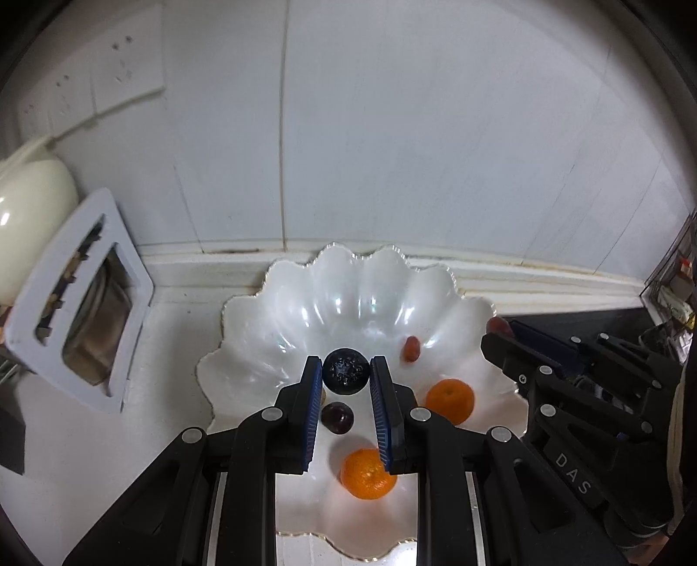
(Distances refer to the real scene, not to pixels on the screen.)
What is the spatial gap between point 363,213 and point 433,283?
108 millimetres

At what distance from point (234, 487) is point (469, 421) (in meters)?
0.239

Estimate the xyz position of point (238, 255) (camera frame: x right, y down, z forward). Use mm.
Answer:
(-125, -47, 295)

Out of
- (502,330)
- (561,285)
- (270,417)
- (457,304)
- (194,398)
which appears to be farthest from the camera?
(561,285)

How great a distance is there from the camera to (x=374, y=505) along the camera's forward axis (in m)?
0.168

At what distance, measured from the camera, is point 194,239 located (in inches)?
10.87

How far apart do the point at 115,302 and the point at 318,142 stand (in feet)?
0.910

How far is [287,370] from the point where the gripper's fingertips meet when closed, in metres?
0.131

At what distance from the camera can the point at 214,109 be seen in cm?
16.8

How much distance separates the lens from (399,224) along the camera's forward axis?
0.287 m

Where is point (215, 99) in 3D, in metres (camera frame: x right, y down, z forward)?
(-0.109, -0.165, 0.160)

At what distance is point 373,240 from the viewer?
11.92 inches

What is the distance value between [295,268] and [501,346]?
196 millimetres

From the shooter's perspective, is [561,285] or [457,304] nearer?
[457,304]

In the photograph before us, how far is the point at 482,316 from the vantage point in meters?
0.256

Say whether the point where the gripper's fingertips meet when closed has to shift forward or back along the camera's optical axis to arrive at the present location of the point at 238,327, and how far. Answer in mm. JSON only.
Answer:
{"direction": "forward", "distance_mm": 87}

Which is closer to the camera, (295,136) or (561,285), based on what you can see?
(295,136)

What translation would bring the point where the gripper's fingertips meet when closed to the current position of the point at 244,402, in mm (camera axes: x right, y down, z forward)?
(-83, 53, 67)

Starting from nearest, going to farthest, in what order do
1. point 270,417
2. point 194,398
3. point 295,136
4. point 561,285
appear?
1. point 270,417
2. point 295,136
3. point 194,398
4. point 561,285

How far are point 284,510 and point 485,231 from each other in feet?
1.188

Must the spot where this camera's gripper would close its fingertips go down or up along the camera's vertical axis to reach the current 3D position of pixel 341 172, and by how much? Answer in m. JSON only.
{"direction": "up", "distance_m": 0.150}

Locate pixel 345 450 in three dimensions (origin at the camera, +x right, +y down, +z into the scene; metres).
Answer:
(0.000, 0.137, 0.208)

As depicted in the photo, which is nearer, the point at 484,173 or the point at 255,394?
the point at 255,394

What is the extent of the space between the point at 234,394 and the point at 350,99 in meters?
0.259

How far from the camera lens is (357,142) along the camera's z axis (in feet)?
0.689

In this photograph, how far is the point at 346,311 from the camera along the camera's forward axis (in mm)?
286

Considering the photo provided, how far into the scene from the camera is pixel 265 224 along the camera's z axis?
27.3cm
